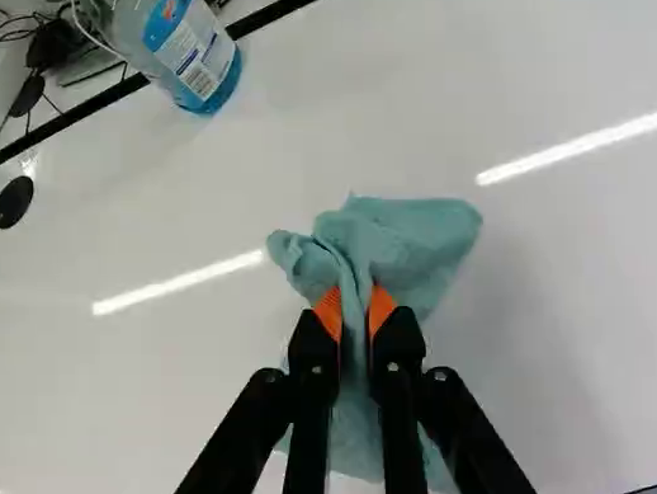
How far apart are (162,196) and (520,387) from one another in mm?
428

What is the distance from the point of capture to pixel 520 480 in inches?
3.26

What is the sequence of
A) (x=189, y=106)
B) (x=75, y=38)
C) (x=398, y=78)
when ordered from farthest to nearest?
1. (x=75, y=38)
2. (x=189, y=106)
3. (x=398, y=78)

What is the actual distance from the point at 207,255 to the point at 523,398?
0.328 metres

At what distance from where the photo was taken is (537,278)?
0.240 metres

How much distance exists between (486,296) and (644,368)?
11.9 cm

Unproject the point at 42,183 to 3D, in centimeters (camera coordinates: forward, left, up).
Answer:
(46.7, 41.5, 9.3)

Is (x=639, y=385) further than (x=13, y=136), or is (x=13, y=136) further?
(x=13, y=136)

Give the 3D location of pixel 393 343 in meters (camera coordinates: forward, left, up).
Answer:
(0.130, -0.029, -0.042)

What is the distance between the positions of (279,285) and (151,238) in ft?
0.594

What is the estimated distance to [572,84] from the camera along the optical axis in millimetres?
274

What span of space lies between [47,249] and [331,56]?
17.56 inches

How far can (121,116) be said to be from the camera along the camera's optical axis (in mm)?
463

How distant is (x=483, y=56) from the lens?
312mm

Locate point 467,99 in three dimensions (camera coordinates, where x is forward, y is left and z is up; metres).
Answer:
(0.305, -0.146, 0.154)

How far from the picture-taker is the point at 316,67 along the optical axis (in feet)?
1.253

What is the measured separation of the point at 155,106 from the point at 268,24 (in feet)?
0.648

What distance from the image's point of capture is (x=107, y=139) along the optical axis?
0.456m

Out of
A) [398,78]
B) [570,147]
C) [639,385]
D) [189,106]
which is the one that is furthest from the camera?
[189,106]

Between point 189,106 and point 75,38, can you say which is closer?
point 189,106

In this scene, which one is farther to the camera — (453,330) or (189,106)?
(189,106)

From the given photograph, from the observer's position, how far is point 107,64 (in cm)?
49.8

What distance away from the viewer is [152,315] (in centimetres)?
34.5
